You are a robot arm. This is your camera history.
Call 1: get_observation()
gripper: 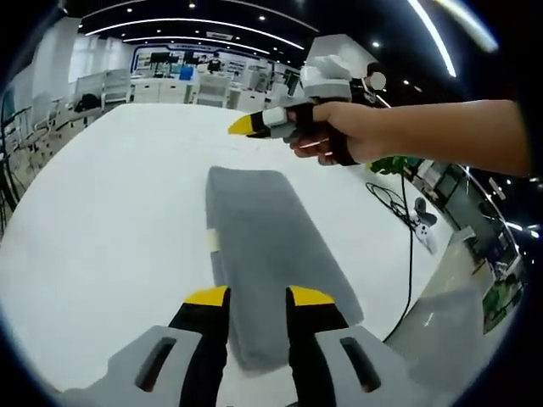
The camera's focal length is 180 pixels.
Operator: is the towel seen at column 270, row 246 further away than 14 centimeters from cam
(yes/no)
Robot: yes
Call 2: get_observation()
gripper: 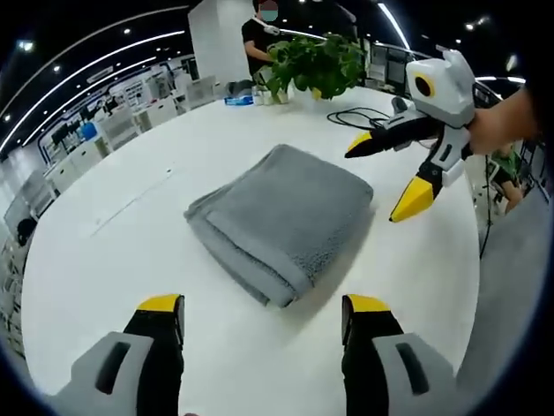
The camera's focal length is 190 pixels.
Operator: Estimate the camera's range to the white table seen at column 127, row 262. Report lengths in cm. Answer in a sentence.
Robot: The white table seen at column 127, row 262 is at a depth of 19 centimeters.
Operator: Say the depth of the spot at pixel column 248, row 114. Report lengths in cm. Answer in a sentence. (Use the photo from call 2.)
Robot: The spot at pixel column 248, row 114 lies at roughly 61 centimeters from the camera.
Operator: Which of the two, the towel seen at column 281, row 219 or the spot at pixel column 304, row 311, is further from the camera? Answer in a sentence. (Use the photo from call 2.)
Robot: Between the towel seen at column 281, row 219 and the spot at pixel column 304, row 311, the greater distance from the camera belongs to the towel seen at column 281, row 219.
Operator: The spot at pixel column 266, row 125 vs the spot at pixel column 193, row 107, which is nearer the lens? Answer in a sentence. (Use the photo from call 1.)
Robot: The spot at pixel column 266, row 125 and the spot at pixel column 193, row 107 differ in depth, and the closer of them is the spot at pixel column 266, row 125.
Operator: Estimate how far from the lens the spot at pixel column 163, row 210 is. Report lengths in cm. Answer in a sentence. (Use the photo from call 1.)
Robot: The spot at pixel column 163, row 210 lies at roughly 26 centimeters from the camera.
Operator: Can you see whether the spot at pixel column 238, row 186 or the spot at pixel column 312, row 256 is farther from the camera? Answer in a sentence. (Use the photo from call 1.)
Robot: Of the spot at pixel column 238, row 186 and the spot at pixel column 312, row 256, the one farther from the camera is the spot at pixel column 238, row 186.
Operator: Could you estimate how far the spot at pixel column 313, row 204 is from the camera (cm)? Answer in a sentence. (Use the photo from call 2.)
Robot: Seen from the camera, the spot at pixel column 313, row 204 lies at a depth of 20 centimeters.
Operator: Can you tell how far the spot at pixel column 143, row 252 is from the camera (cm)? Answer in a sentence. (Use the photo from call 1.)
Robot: The spot at pixel column 143, row 252 has a depth from the camera of 20 centimeters.
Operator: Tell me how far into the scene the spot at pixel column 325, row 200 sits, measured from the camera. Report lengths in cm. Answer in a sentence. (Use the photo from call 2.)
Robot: Along the camera's viewing axis, the spot at pixel column 325, row 200 is 20 centimeters out.
